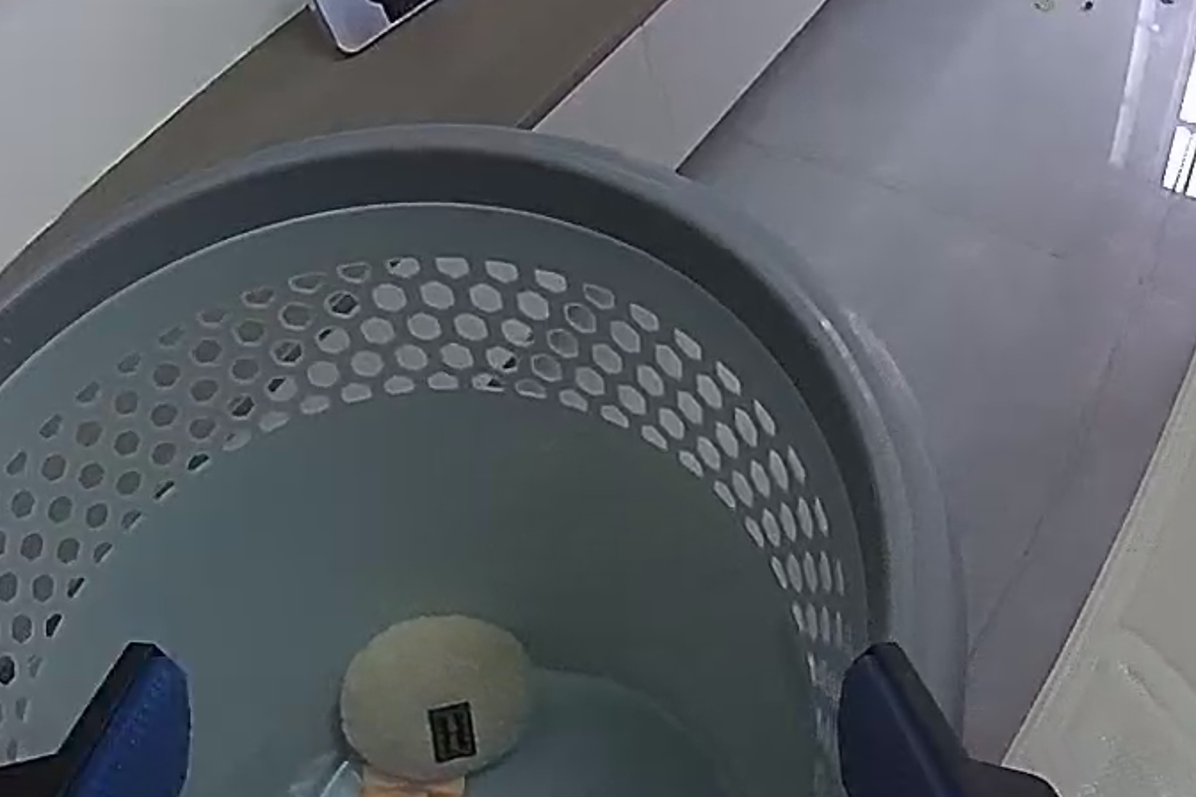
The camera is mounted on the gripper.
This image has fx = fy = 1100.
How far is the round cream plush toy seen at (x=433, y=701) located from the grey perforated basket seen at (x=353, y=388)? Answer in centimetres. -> ~14.0 cm
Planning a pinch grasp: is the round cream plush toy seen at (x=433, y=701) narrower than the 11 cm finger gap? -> Yes
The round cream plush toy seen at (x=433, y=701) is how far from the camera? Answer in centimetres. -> ~40.9 cm
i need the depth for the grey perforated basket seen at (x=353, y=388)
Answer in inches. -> ~13.3 in
